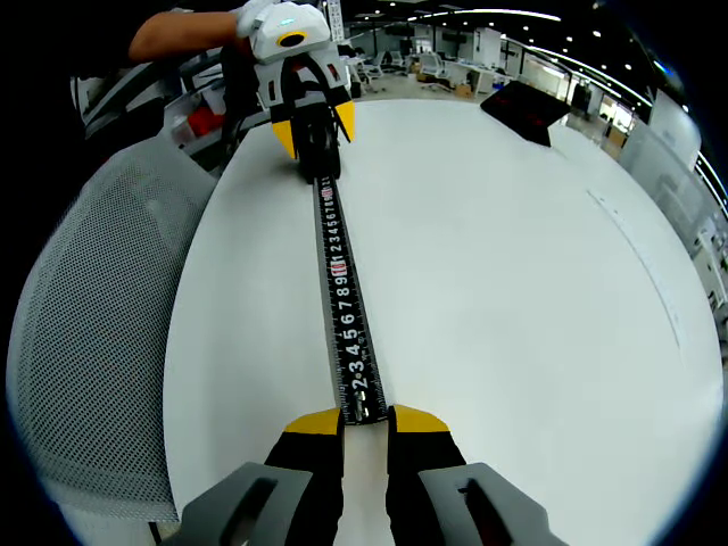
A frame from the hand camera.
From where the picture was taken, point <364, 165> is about 0.270m away.
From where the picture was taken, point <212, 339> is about 0.156m away.
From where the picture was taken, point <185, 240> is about 0.246m away.
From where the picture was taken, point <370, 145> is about 0.303m away.
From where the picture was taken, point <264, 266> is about 0.192m away.
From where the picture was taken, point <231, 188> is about 0.282m away.
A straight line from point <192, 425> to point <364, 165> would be 0.317m long.
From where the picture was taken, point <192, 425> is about 0.118m away.
